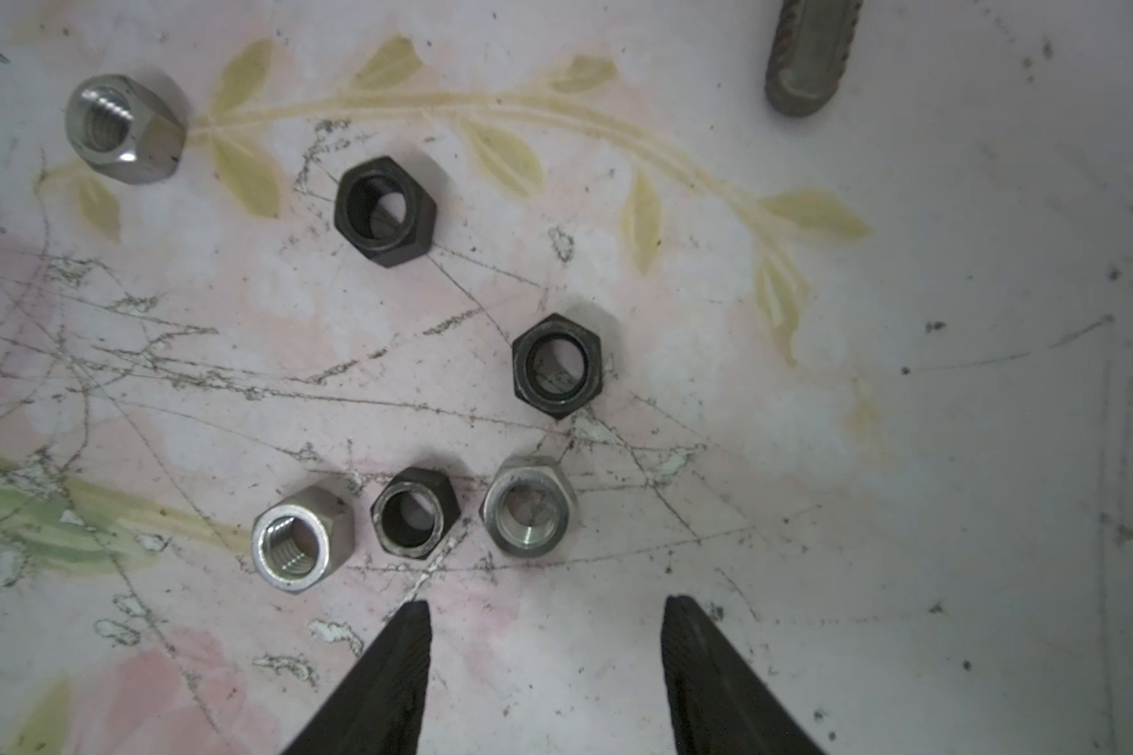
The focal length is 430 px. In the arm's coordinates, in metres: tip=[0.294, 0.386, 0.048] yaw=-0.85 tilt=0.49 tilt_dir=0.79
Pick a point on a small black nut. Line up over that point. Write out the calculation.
Small black nut: pixel (414, 511)
Where the gripper would land: (548, 569)
Gap right in the image: about -0.039 m
Gap up in the image: about 0.014 m
Image right, in the arm's axes = (cos(yaw), sin(yaw)) = (cos(-0.85), sin(-0.85)) = (0.660, -0.751)
Image up, in the arm's axes = (-sin(yaw), cos(yaw)) = (0.751, 0.660)
Move = gap right * image right + gap up * image up = -0.039 * (0.660, -0.751) + 0.014 * (0.751, 0.660) = (-0.015, 0.039) m
New position = tip + move = (0.294, 0.386) + (-0.015, 0.039) = (0.279, 0.425) m
Distance to move = sqrt((-0.015)^2 + 0.039^2) = 0.042 m
Already lined up (within 0.02 m)? 0.042 >= 0.02, so no
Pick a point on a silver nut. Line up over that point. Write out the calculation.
Silver nut: pixel (122, 129)
Where the gripper would land: (548, 569)
Gap right in the image: about -0.125 m
Gap up in the image: about 0.118 m
Image right, in the arm's axes = (cos(yaw), sin(yaw)) = (cos(-0.85), sin(-0.85)) = (0.660, -0.751)
Image up, in the arm's axes = (-sin(yaw), cos(yaw)) = (0.751, 0.660)
Move = gap right * image right + gap up * image up = -0.125 * (0.660, -0.751) + 0.118 * (0.751, 0.660) = (0.006, 0.172) m
New position = tip + move = (0.294, 0.386) + (0.006, 0.172) = (0.300, 0.558) m
Distance to move = sqrt(0.006^2 + 0.172^2) = 0.172 m
Already lined up (within 0.02 m)? 0.172 >= 0.02, so no
